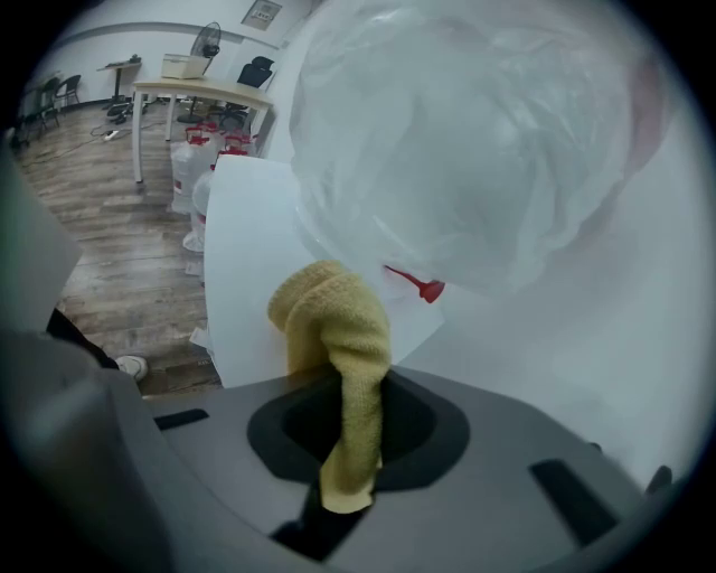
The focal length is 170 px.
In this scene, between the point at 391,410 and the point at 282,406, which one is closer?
the point at 282,406

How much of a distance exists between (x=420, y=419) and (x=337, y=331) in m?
0.059

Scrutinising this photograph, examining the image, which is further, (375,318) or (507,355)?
(507,355)

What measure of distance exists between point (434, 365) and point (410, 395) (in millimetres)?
233

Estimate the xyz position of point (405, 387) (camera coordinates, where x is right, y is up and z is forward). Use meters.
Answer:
(0.022, -0.050, 0.072)

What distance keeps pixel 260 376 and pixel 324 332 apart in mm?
41

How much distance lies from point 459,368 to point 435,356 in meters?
0.043

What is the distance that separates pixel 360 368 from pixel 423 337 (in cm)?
12.0

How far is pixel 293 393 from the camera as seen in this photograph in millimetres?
65

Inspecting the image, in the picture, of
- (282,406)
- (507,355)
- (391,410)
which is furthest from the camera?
(507,355)

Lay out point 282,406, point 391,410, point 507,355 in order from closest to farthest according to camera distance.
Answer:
point 282,406 < point 391,410 < point 507,355

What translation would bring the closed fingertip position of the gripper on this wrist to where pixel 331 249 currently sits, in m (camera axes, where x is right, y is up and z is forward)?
(-0.014, 0.078, 0.017)

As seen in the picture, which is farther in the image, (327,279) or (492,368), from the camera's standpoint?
(492,368)

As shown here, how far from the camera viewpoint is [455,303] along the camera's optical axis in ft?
0.761

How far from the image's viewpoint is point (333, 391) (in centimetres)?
8.1

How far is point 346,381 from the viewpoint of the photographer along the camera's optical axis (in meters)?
0.085

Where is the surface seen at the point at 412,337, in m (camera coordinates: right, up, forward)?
(0.054, -0.056, 0.165)

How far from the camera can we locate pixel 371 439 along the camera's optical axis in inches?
3.21

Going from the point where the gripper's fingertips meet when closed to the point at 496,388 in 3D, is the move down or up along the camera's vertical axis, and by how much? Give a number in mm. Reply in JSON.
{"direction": "down", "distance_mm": 104}

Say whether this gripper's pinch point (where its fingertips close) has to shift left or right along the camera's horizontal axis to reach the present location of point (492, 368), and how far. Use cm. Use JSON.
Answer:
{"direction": "right", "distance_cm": 19.9}

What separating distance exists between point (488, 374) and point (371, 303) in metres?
0.242

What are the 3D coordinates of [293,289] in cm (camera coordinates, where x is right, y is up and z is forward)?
(-3.8, -0.4, 9.4)

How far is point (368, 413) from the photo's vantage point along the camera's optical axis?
0.272 feet

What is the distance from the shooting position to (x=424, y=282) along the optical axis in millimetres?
129

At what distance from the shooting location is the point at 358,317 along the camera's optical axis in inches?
3.48

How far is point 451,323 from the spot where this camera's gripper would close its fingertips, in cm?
19.7

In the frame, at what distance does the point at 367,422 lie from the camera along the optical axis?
8.2 cm
